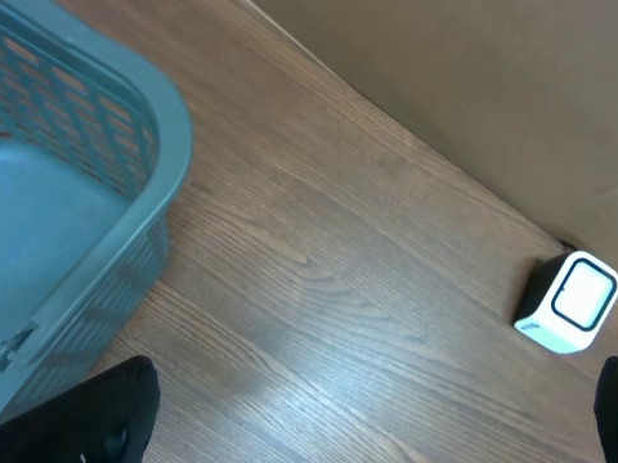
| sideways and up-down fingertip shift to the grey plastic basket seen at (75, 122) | 25.0 cm left and 0.2 cm up. |
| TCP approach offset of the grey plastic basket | 28.3 cm. |
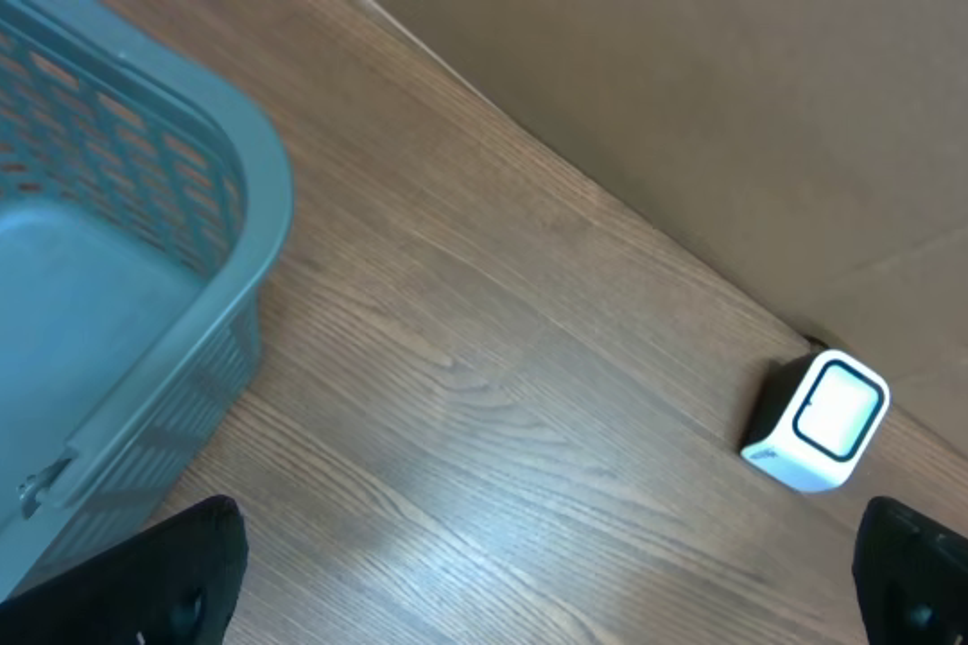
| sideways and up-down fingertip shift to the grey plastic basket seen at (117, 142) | 23.2 cm left and 2.3 cm up. |
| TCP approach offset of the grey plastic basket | 25.6 cm. |
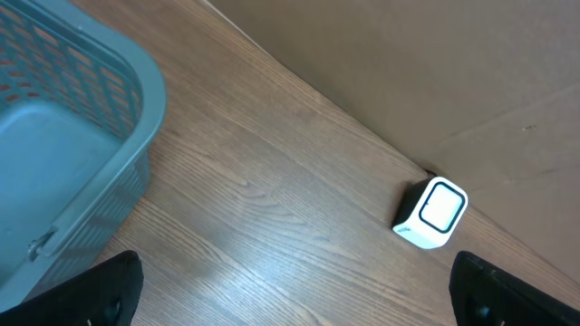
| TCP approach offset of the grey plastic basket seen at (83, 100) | 32.6 cm. |
